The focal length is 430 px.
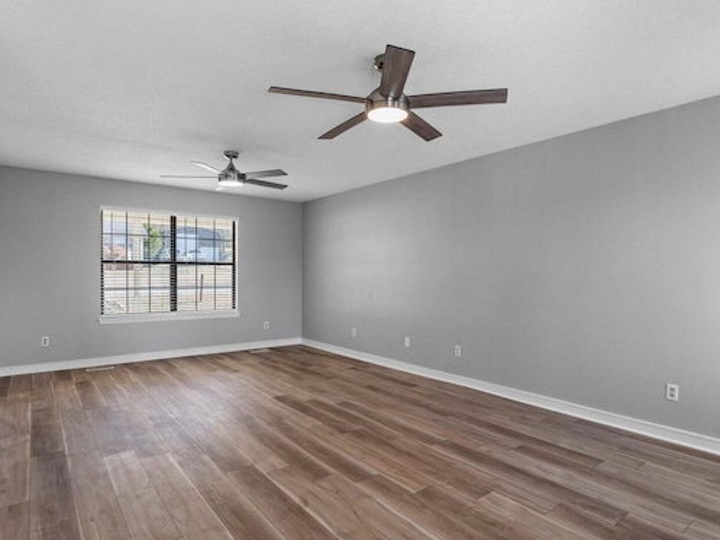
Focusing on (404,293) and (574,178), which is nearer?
(574,178)

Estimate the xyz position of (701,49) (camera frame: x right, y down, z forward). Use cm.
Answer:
(199, -128, 235)

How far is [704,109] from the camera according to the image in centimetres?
300

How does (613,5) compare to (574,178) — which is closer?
(613,5)

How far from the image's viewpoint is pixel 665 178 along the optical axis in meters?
3.20

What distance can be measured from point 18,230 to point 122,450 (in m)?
3.89

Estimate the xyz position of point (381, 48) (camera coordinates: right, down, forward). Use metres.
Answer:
(0.13, -1.26, 2.44)

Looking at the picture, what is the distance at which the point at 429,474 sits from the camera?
2697 millimetres

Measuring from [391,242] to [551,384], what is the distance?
2825 mm

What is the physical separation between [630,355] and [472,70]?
2.59 meters

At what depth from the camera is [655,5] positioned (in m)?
1.97

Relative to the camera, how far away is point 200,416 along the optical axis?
154 inches

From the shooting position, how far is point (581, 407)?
3.70m

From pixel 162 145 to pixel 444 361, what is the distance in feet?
12.7

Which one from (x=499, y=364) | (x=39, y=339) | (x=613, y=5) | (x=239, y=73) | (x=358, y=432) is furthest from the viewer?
(x=39, y=339)

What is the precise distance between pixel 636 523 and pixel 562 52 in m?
2.61

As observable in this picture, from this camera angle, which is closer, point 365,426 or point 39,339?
point 365,426

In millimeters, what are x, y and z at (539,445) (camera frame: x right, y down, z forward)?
(1345, 1307, 3102)

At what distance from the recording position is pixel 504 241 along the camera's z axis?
14.6 ft

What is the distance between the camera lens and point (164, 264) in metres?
6.68

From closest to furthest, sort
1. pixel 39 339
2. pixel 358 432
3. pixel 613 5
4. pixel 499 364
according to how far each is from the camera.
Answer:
1. pixel 613 5
2. pixel 358 432
3. pixel 499 364
4. pixel 39 339

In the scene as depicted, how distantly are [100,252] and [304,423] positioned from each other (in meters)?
4.20

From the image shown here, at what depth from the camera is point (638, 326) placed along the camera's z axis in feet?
11.0
